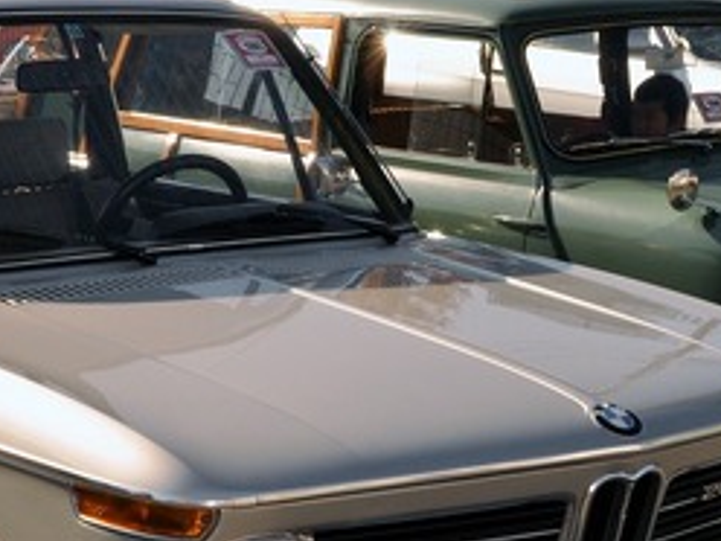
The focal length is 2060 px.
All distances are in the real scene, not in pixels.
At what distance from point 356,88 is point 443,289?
3.00 meters

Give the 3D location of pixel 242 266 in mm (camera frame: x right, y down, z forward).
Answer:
(-243, -9, 4284)

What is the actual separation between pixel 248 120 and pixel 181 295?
92cm

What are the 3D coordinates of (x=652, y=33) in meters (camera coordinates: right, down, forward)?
(0.99, -0.80, 6.92)

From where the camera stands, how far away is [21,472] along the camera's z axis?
3.32 m

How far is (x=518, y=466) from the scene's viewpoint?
3.35m

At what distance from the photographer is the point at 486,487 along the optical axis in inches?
131

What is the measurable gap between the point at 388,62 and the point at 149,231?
287 centimetres

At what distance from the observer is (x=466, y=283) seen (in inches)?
169

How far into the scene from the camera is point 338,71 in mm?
7126

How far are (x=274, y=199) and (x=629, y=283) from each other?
81 centimetres

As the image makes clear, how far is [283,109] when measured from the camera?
15.8ft

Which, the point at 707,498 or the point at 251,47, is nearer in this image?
the point at 707,498

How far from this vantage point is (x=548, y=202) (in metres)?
6.55

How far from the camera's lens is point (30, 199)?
4.31 m

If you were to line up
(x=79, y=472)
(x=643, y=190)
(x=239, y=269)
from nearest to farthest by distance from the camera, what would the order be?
(x=79, y=472), (x=239, y=269), (x=643, y=190)

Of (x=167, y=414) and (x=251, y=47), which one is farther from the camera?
(x=251, y=47)

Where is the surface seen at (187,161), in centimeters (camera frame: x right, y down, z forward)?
(-38, -24, 453)

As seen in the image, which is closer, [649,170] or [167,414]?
[167,414]

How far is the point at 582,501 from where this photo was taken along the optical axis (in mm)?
3437

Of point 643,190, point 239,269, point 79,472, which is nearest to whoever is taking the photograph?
point 79,472

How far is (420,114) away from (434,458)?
3.80m

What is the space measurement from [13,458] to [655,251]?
10.9 ft
